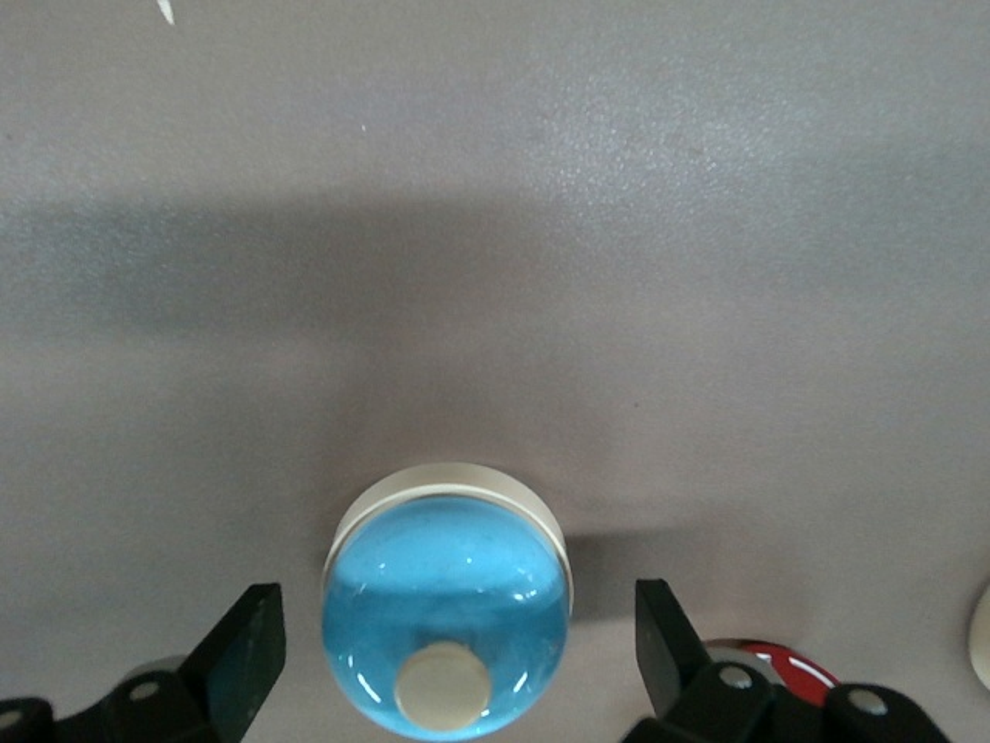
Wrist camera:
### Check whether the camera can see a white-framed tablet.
no

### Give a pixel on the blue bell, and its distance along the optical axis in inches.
x=446, y=598, 4.9 inches

